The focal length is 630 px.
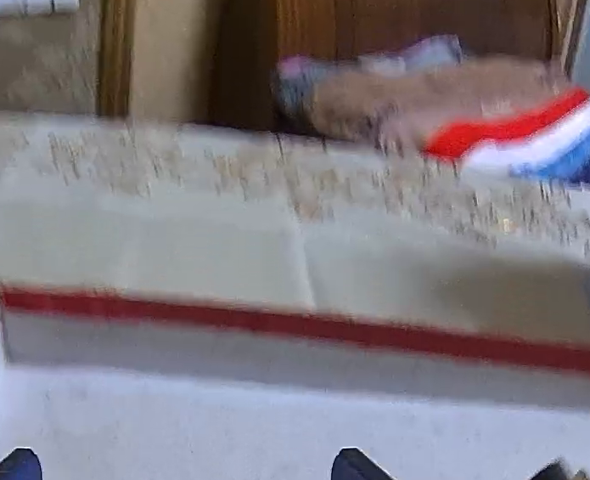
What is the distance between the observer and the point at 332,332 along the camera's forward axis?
254 mm

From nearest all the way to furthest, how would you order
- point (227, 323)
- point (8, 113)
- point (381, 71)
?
point (227, 323) < point (8, 113) < point (381, 71)

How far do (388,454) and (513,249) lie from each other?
249 mm

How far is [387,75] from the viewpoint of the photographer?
123.7 cm

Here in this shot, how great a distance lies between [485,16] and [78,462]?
1.903 meters

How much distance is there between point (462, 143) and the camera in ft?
3.257

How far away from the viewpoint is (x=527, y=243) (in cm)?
45.7

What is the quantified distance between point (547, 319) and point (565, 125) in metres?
1.250

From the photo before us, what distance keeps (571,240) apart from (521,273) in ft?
0.345

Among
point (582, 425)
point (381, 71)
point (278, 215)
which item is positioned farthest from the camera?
point (381, 71)

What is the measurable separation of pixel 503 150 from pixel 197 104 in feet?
1.858

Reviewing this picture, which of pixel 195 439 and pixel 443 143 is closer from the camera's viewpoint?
pixel 195 439

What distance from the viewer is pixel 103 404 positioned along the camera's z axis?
0.750 feet

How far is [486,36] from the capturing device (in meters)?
1.835

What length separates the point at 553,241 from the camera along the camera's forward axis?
47.0 centimetres

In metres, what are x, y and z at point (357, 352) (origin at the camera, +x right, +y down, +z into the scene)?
(0.026, 0.045, 0.257)

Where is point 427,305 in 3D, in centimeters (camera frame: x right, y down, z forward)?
(7.4, 3.5, 34.8)

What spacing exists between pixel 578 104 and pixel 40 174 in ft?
5.358

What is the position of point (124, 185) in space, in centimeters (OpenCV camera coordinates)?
(-11.3, -3.7, 41.4)

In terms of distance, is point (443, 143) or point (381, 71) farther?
point (381, 71)

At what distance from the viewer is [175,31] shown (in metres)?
1.068

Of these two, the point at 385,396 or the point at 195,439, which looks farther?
the point at 385,396

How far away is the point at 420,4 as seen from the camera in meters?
1.491
